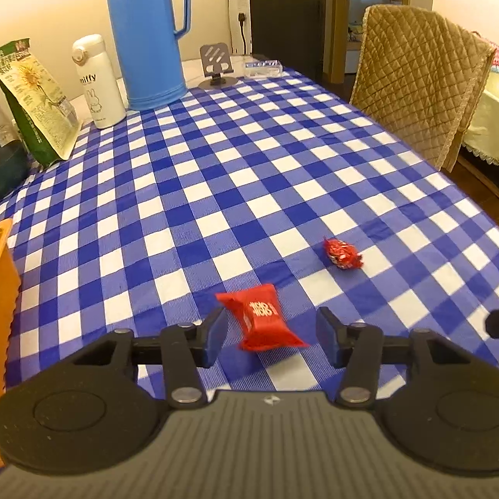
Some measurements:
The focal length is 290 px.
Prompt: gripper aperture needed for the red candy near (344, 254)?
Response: Maybe 2.1 cm.

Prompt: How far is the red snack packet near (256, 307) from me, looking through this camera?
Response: Roughly 19.3 cm from the viewpoint.

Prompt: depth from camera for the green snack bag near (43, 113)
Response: Looks like 34.4 cm.

